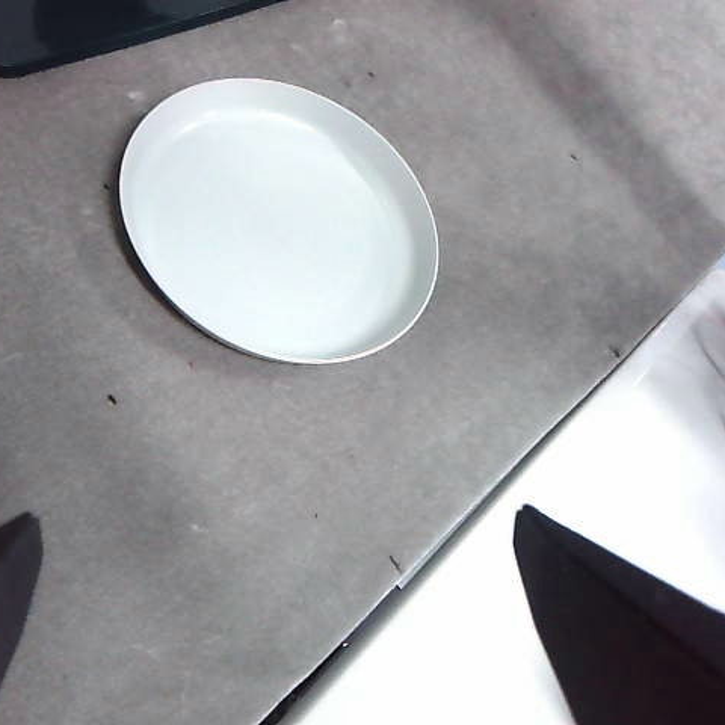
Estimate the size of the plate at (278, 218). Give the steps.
Physical size ~ 18.8 cm
Edge pixels: (160, 103), (397, 340)
Size in the image = sqrt((397 - 160)**2 + (340 - 103)**2) = 335 px
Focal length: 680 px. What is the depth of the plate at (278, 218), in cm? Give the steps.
Distance from the camera = focal length * physical size / size in the image = 680 * 18.8 / 335 = 38.2 cm
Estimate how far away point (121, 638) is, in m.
0.288
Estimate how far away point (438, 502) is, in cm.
36.3
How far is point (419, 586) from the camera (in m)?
0.342
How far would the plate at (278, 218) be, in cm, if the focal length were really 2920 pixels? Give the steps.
Distance from the camera = focal length * physical size / size in the image = 2920 * 18.8 / 335 = 163.9 cm
